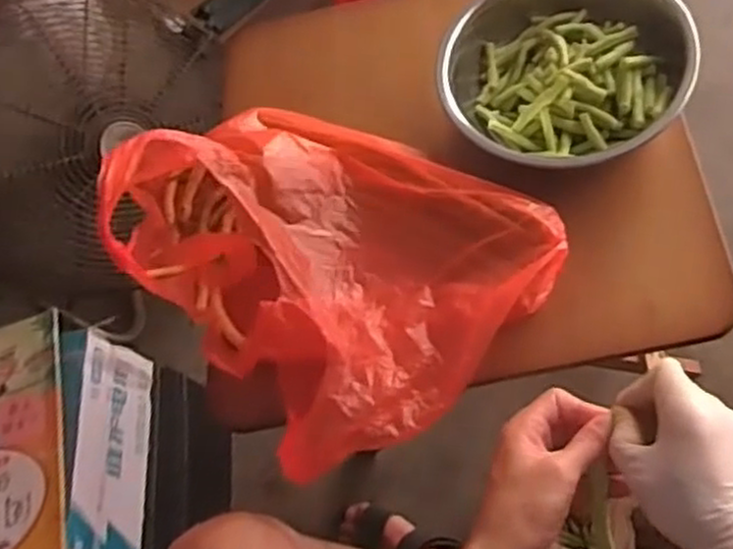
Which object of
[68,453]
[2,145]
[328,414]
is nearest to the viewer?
[328,414]

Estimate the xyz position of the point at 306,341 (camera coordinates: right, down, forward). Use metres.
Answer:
(-0.044, 0.053, 0.640)

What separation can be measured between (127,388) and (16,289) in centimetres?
40.2

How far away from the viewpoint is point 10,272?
1.311 meters

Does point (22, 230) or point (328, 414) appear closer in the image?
point (328, 414)

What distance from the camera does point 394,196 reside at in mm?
671

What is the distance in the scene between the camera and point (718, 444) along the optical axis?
0.450 metres

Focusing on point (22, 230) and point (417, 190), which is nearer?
point (417, 190)

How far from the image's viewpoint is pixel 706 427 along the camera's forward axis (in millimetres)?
454

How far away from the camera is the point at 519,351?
0.642 metres

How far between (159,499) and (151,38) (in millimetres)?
816

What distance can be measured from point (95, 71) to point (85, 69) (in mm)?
14

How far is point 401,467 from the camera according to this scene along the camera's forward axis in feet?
3.726

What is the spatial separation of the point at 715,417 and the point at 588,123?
1.038 feet

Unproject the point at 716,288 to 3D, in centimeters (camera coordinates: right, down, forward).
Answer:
(29.9, 1.3, 60.3)

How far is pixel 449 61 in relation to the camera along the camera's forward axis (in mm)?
701

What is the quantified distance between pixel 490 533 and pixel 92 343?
62.8cm

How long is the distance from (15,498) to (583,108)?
70.9 cm

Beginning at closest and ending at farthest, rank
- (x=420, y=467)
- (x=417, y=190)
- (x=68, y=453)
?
1. (x=417, y=190)
2. (x=68, y=453)
3. (x=420, y=467)

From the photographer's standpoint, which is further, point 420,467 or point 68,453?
point 420,467

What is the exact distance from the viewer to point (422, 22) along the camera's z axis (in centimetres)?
83.0

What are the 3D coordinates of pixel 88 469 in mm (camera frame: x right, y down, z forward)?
(-290, 209, 916)

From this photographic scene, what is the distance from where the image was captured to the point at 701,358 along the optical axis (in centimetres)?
103.0
